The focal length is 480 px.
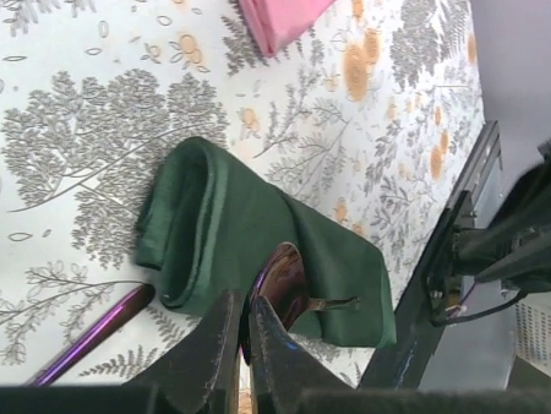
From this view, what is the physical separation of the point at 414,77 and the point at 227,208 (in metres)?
0.361

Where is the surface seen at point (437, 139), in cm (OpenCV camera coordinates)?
(19.3, -8.0, 59.2)

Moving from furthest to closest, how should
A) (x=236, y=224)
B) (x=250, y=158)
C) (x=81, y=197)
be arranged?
1. (x=250, y=158)
2. (x=236, y=224)
3. (x=81, y=197)

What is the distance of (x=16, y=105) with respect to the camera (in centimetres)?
18.5

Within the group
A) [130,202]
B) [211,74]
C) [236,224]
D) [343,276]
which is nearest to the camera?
[130,202]

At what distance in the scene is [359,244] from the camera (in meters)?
0.381

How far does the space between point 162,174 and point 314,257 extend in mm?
127

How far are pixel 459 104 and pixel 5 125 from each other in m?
0.604

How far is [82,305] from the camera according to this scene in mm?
207

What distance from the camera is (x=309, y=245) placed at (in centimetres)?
31.3

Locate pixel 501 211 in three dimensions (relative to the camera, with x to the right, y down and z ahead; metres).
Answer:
(0.152, 0.003, 0.331)

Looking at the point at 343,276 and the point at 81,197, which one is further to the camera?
the point at 343,276

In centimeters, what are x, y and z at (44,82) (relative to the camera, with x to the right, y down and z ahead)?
(-9.4, -5.1, 19.5)

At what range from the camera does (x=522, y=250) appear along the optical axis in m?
0.305

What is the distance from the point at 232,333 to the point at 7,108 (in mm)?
136

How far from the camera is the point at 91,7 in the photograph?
213 mm

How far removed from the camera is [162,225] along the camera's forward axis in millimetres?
229

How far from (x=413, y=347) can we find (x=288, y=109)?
1.119 ft

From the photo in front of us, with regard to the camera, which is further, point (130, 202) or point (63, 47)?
point (130, 202)

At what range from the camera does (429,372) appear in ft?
1.945

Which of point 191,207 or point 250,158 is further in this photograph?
point 250,158

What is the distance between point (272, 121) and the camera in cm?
32.2

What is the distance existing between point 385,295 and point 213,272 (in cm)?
21.0
